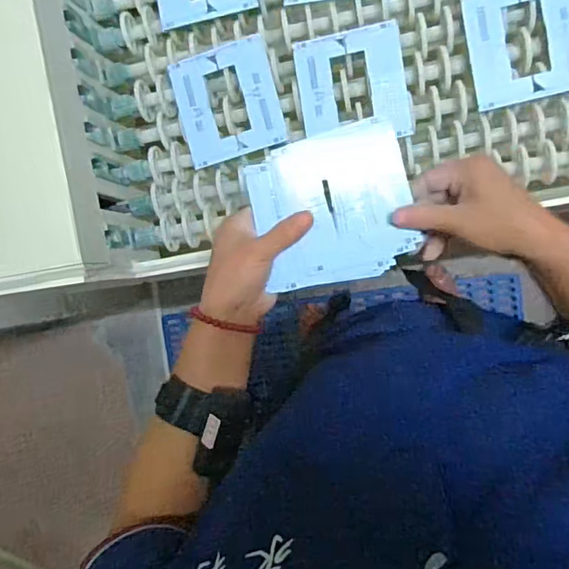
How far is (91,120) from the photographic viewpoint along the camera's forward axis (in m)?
0.515

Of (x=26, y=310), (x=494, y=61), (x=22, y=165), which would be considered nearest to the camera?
(x=494, y=61)

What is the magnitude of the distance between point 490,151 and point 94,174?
15.18 inches

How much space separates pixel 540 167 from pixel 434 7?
0.610ft

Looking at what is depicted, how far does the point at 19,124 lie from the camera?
2.021 feet

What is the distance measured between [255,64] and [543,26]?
26.9cm

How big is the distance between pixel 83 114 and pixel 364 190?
289 mm

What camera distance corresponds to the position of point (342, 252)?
43.0 cm

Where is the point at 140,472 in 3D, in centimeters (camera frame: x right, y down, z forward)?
(-11.3, 14.8, 38.9)

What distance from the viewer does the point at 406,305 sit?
0.478 metres

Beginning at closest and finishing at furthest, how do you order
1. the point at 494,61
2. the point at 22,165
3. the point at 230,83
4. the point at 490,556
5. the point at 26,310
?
the point at 490,556
the point at 494,61
the point at 230,83
the point at 22,165
the point at 26,310

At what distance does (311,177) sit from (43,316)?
823mm

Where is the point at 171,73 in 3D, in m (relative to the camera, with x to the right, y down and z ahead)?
(-0.116, -0.216, 0.528)

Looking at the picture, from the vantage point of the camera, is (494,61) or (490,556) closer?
(490,556)

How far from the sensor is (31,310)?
1.014 m

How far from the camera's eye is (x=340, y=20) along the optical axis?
19.93 inches

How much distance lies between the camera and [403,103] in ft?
1.610

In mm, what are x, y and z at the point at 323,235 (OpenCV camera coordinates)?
(34, -41, 430)

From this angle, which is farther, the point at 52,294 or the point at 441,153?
the point at 52,294

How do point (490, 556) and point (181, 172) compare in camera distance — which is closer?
point (490, 556)

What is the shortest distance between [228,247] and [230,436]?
0.156 m

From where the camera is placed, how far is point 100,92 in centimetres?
54.3

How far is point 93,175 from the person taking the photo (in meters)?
0.500
